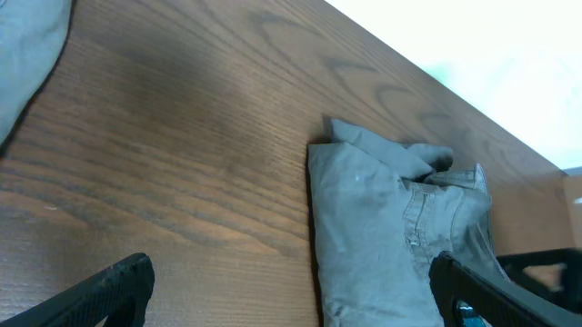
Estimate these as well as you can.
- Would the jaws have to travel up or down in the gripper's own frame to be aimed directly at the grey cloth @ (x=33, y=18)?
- Up.
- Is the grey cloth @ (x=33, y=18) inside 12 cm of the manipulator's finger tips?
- No.
